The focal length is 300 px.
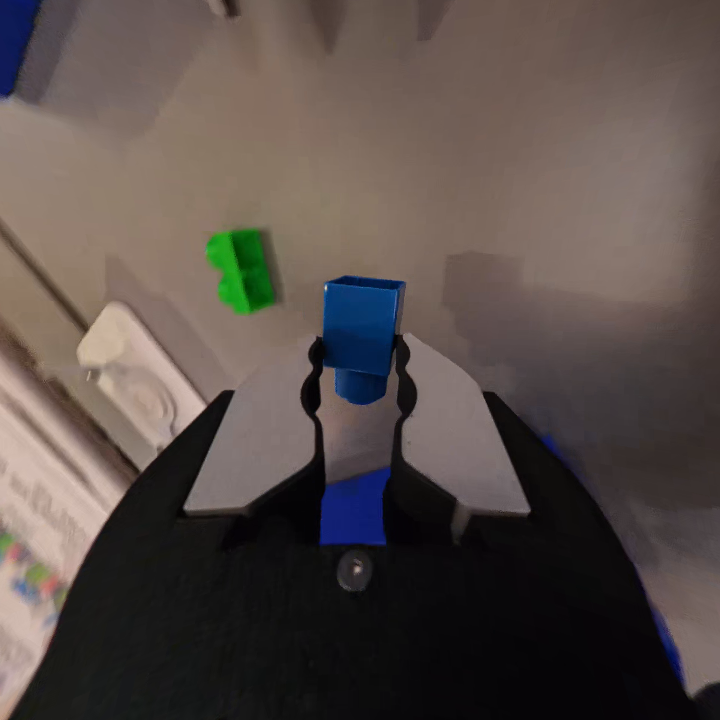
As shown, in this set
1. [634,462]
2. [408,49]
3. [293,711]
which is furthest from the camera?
[634,462]

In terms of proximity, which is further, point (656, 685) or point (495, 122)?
point (495, 122)

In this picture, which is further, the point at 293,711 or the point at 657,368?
the point at 657,368

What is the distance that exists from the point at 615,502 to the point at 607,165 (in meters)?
0.252

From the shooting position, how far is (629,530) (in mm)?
257

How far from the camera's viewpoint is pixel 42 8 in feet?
0.775

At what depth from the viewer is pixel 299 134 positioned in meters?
0.213

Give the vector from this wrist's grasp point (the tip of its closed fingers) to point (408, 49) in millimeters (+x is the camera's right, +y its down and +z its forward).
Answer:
(29, -169, 31)

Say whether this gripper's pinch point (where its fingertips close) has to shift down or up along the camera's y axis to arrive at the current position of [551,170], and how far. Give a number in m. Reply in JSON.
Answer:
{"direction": "up", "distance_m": 0.100}

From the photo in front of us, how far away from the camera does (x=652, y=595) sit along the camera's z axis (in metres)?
0.278

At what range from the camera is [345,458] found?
33.9cm

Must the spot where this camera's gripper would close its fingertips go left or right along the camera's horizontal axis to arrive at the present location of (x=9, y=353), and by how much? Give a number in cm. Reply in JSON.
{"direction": "left", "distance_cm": 28.4}

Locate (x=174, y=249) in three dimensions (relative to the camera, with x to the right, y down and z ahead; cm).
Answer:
(-18.0, -10.7, 29.4)

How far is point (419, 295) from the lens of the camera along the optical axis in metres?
0.232

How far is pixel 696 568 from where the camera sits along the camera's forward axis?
0.251 metres

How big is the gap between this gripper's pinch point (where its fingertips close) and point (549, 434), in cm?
19.7

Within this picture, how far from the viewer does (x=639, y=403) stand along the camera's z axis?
212mm

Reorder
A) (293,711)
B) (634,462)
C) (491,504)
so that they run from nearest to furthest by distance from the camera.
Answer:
1. (293,711)
2. (491,504)
3. (634,462)

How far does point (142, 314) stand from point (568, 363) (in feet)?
1.402

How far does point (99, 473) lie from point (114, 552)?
27.2cm

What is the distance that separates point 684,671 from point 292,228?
0.569 metres

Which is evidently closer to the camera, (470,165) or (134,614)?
(134,614)

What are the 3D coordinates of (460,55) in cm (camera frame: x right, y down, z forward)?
(5.6, -16.9, 16.7)

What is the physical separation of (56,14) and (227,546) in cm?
41.0

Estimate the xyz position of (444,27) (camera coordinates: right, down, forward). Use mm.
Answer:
(46, -181, 165)

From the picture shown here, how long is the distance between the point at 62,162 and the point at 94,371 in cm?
23.4

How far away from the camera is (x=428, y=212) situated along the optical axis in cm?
20.6
